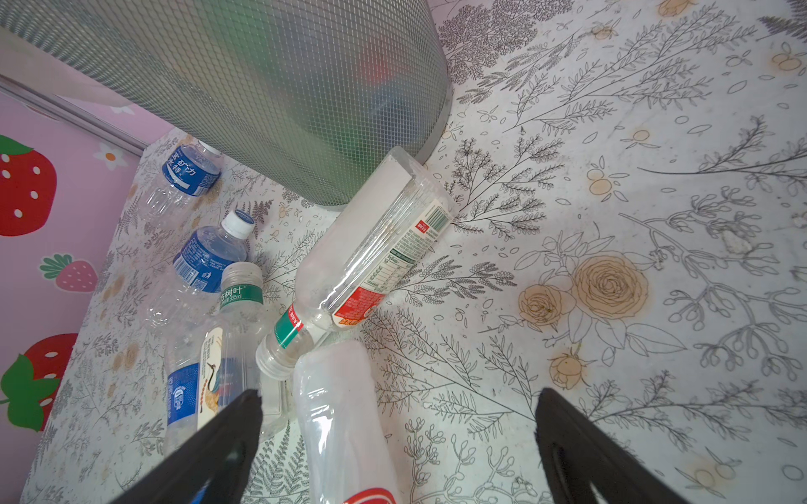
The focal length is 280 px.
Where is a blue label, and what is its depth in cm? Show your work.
Pixel: (183, 172)
Edge pixels: (177, 188), (196, 164)
Span in the image = √((196 − 177)² + (188 − 164)²) = 31 px
Physical span ≈ 4.7 cm
Depth = focal length × physical span / span in the image = 280 × 4.7 / 31 = 42.5 cm
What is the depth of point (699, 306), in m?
0.157
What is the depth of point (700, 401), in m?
0.146
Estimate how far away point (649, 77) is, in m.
0.206
